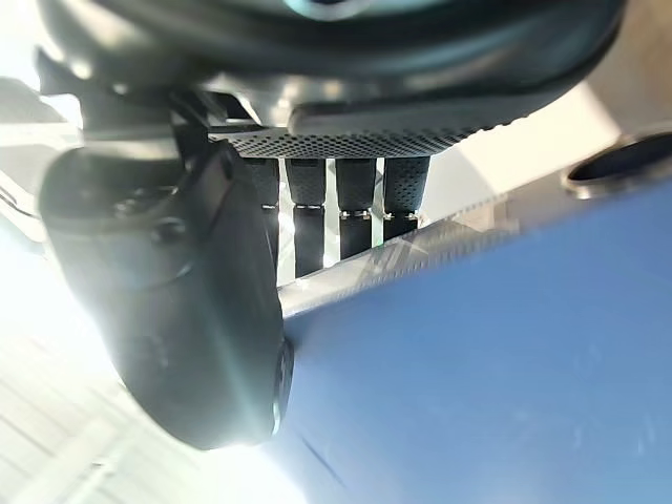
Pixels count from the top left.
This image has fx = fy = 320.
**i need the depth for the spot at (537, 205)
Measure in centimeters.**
~6.8 cm.

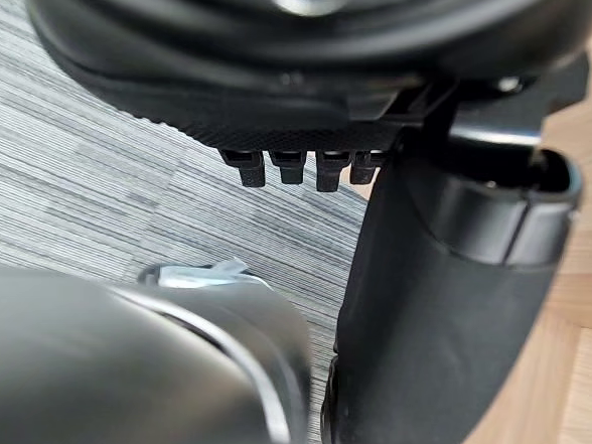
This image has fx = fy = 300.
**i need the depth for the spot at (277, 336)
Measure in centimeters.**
~19.8 cm.

